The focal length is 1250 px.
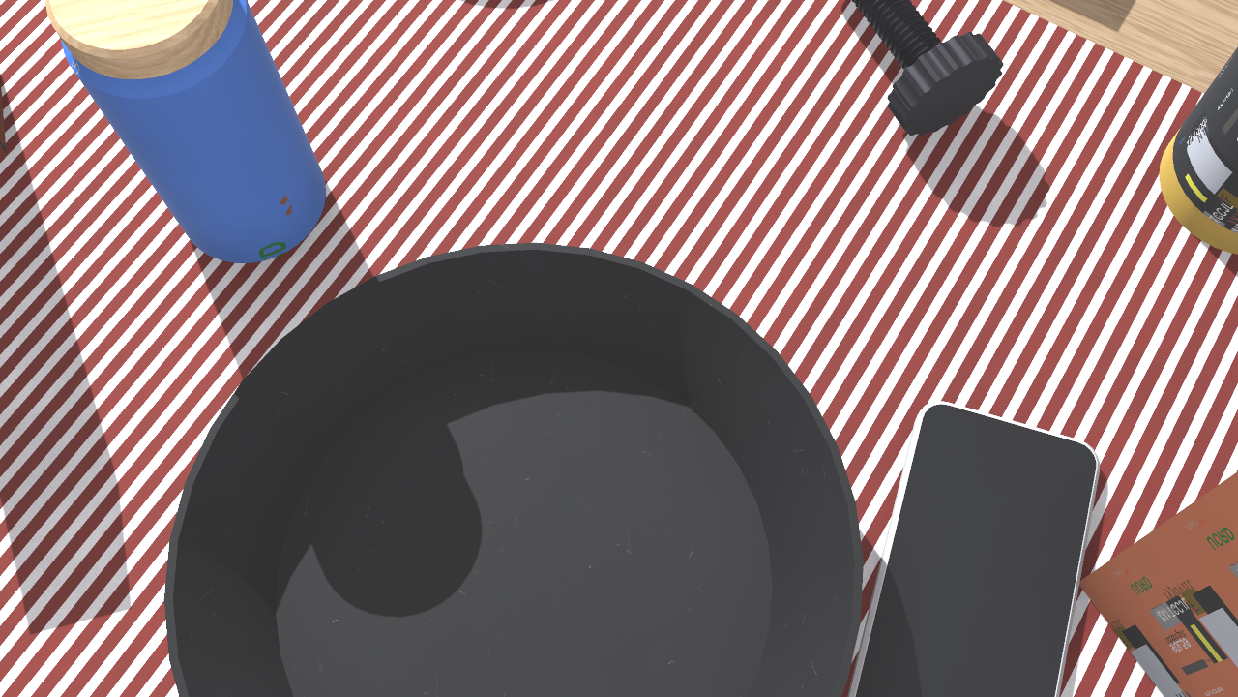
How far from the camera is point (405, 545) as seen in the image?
18.62 inches

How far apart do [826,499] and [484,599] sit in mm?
132

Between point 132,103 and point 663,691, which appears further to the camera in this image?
point 663,691

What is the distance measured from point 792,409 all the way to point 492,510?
4.75 inches

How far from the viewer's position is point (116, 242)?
53.1 cm

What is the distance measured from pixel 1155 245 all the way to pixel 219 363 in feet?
1.286

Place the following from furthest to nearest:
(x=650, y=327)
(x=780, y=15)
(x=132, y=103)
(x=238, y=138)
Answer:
(x=780, y=15)
(x=650, y=327)
(x=238, y=138)
(x=132, y=103)

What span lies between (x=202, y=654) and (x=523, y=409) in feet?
0.487

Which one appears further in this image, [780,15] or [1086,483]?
[780,15]

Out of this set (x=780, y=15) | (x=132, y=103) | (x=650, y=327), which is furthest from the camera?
(x=780, y=15)

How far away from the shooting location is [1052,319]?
1.677 feet

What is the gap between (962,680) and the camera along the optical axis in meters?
0.446

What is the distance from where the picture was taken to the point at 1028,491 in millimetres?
474

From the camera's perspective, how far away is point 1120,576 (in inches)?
17.09

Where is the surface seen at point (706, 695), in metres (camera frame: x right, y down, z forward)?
(0.032, 0.125, 0.450)

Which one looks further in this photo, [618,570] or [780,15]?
[780,15]

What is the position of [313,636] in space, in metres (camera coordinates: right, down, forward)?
(-0.113, 0.106, 0.460)

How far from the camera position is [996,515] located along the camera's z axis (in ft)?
1.543

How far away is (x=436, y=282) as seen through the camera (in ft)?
1.575

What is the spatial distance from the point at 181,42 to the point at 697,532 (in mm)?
250

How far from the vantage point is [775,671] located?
444mm

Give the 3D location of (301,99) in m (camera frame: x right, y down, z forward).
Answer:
(-0.143, -0.112, 0.559)

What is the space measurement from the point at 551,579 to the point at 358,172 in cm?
20.1
